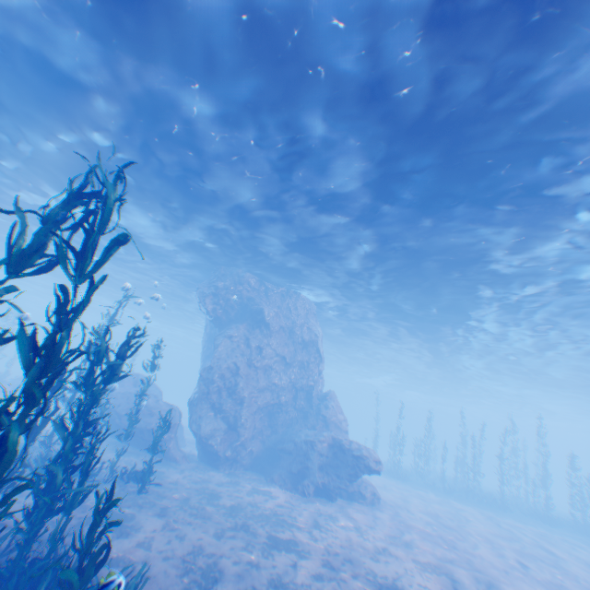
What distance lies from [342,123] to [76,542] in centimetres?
1387

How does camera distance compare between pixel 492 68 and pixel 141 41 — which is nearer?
pixel 492 68

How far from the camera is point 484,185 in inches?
413

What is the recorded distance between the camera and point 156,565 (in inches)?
288

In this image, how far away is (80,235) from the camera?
909 inches

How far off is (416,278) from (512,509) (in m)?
26.0

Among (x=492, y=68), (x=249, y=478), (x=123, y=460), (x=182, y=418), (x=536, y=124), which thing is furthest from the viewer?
(x=182, y=418)

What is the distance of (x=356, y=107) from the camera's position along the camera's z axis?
8.92 meters

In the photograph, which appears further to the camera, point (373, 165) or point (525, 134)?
point (373, 165)

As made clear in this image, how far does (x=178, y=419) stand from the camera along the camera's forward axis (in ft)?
56.3

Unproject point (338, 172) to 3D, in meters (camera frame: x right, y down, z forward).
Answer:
(1.70, -4.74, 11.44)

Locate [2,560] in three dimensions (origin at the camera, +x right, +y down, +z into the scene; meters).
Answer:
(-6.29, 5.72, 6.34)

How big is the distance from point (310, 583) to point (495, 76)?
13830 millimetres

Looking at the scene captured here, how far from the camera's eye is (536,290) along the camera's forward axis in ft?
52.5

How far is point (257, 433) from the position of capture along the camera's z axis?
19.0 metres

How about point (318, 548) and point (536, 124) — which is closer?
point (536, 124)

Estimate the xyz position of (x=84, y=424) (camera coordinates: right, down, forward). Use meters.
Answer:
(-4.69, 2.88, 6.57)

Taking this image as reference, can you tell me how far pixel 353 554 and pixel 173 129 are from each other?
16.5m

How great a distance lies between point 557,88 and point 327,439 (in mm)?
17613

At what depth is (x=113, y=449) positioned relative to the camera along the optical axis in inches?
612

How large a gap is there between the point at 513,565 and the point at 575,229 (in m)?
14.1

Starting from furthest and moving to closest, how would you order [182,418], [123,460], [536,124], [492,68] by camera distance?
[182,418] > [123,460] > [536,124] > [492,68]

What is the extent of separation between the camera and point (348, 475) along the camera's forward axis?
16.0 m
